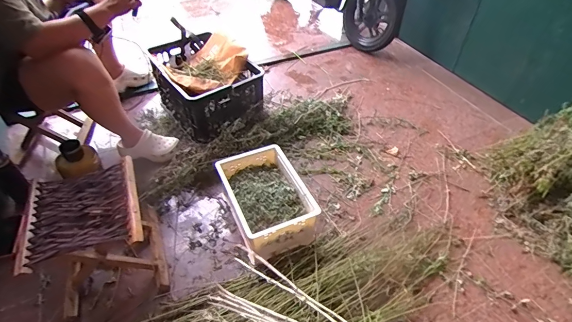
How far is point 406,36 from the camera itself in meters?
2.46

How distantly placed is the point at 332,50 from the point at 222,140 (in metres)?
1.26

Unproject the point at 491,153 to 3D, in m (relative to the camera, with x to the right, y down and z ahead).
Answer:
(0.897, -0.034, 1.512)

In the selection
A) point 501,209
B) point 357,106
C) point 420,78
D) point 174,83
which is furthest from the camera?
point 420,78

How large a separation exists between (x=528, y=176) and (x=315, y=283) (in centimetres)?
89.7

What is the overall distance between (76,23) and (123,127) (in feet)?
1.73

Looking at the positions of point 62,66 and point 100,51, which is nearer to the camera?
point 62,66

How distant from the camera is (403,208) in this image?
1309mm

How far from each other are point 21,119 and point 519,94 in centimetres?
241.9

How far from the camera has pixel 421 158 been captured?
1543mm

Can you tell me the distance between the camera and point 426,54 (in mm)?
2359

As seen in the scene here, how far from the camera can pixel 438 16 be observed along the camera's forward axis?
7.157ft

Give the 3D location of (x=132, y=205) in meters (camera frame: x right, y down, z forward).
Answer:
(-0.413, 0.120, 0.920)

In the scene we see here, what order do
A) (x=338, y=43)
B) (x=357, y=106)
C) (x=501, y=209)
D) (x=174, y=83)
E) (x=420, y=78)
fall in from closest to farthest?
(x=501, y=209), (x=174, y=83), (x=357, y=106), (x=420, y=78), (x=338, y=43)

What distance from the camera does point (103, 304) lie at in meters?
1.03

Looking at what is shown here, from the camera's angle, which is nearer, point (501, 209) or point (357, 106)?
point (501, 209)

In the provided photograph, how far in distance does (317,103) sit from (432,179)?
631 mm

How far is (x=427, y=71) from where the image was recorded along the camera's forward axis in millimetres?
2183

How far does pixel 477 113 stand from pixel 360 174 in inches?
33.93

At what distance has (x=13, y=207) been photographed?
129.4 centimetres

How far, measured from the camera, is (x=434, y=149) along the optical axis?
1594 millimetres

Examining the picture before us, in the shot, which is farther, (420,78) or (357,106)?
(420,78)

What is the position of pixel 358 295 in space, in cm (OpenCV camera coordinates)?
(21.3, 39.4, 99.7)
